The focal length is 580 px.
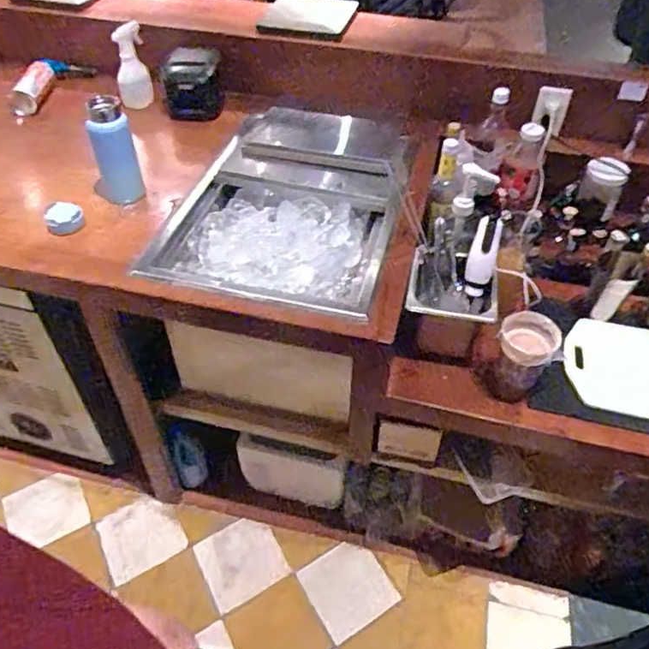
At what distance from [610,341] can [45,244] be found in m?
1.14

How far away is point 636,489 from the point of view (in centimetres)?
114.6

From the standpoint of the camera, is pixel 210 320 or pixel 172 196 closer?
pixel 210 320

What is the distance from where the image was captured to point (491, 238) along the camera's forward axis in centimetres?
99.4

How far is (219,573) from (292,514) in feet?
0.79

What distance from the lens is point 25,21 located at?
1457 mm

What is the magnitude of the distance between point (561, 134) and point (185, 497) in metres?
1.39

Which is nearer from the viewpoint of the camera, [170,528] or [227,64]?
[227,64]

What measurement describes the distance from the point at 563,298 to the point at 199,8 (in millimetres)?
1137

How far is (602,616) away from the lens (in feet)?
4.67

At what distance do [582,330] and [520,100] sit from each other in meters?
0.56

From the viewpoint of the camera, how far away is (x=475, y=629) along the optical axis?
1.44 meters

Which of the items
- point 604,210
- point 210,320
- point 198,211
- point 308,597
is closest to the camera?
point 210,320

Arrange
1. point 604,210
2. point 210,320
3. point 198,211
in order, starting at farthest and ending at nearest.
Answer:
point 604,210, point 198,211, point 210,320

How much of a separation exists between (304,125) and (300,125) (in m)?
0.01

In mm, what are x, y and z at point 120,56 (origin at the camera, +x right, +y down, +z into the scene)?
(-504, -663, 1408)

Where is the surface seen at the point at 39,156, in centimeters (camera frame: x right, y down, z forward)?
(-72.2, -42.8, 146.5)

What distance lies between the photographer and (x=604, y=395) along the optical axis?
1063 millimetres

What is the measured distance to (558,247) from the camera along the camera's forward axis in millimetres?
1341

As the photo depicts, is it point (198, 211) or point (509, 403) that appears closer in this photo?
point (509, 403)

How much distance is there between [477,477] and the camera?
123.1 cm

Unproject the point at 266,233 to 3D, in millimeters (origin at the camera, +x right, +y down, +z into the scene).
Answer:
(-119, -189, 1186)

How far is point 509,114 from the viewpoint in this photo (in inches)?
52.35
